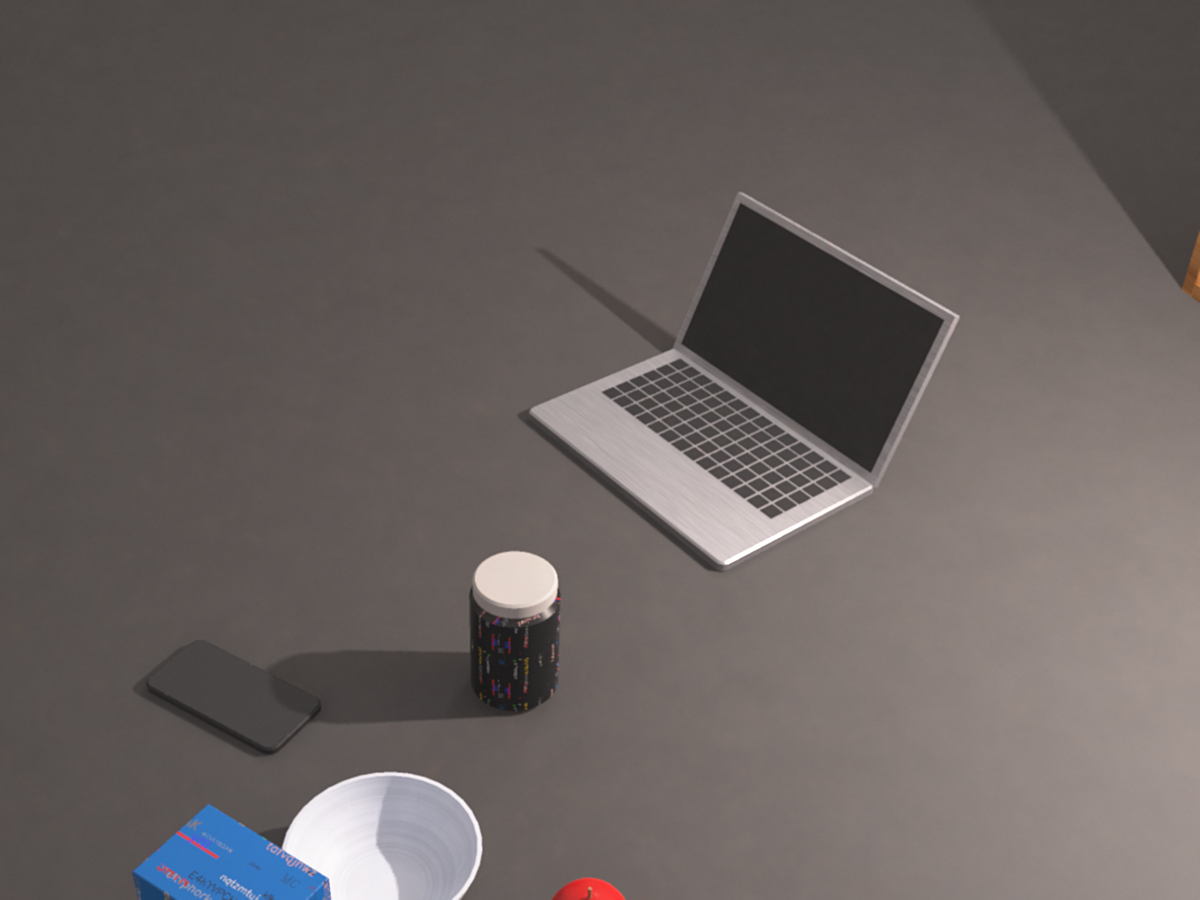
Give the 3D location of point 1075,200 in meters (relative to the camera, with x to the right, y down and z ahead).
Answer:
(0.640, -0.336, 2.076)

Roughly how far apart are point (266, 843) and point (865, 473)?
76.9 centimetres

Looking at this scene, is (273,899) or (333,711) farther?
(333,711)

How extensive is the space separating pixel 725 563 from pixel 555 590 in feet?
0.815

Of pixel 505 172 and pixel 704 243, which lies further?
pixel 505 172

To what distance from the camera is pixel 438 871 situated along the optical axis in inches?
45.28

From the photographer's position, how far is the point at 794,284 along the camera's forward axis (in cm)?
160.9

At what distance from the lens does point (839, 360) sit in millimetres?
1568

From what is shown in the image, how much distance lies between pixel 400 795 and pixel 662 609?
1.079 ft

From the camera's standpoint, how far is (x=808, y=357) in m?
1.595

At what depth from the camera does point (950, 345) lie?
69.82 inches

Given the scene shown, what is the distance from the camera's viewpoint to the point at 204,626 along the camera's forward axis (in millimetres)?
1359

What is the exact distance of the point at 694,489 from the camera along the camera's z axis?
1.522 m

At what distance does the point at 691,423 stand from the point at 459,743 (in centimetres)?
48.7

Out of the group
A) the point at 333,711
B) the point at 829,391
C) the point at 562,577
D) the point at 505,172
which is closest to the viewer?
the point at 333,711

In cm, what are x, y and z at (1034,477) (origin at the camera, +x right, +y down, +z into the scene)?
(44.5, 2.8, 157.8)

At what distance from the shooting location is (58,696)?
128.6 centimetres

